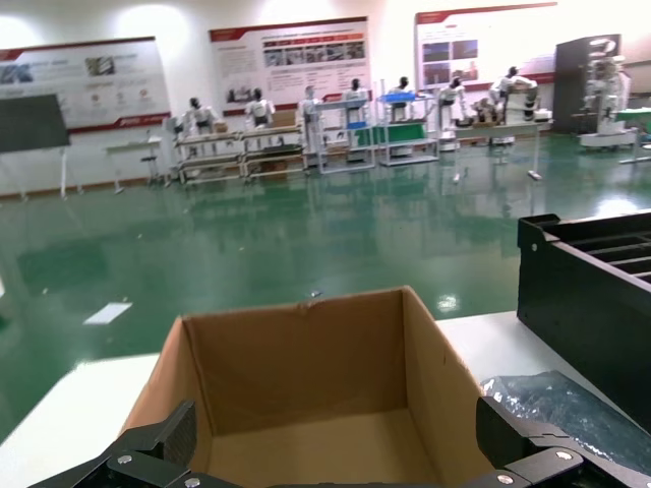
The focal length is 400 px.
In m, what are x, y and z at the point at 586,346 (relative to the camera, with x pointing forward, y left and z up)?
(0.473, -0.316, -0.125)

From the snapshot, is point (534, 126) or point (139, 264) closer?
point (139, 264)

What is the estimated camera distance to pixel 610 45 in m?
5.851

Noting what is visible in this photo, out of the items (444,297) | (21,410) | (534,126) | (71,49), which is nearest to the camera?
(21,410)

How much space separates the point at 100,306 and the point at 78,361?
0.710 metres

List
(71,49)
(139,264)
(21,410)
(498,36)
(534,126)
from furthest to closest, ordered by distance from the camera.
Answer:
1. (498,36)
2. (71,49)
3. (534,126)
4. (139,264)
5. (21,410)

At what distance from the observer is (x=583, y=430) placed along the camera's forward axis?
383 millimetres

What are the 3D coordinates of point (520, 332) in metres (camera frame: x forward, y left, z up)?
(0.591, -0.294, -0.135)

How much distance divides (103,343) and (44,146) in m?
5.484

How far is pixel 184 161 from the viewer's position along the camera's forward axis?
658.2 centimetres

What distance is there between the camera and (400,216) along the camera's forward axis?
13.433ft

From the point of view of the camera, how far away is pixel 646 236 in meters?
0.564

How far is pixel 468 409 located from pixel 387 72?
768.7 cm

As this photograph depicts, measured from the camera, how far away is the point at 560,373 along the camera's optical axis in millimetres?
472

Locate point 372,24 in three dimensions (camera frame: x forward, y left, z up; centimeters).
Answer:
(695.9, -87.9, 381.4)

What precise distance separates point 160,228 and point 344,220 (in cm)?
215.8

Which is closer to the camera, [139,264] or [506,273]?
[506,273]

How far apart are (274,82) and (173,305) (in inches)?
209.41

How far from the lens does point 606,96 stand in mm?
5310

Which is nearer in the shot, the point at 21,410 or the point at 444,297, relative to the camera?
the point at 21,410

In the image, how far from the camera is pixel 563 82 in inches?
265.92

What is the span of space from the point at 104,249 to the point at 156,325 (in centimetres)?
200.0

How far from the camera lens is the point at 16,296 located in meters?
3.263
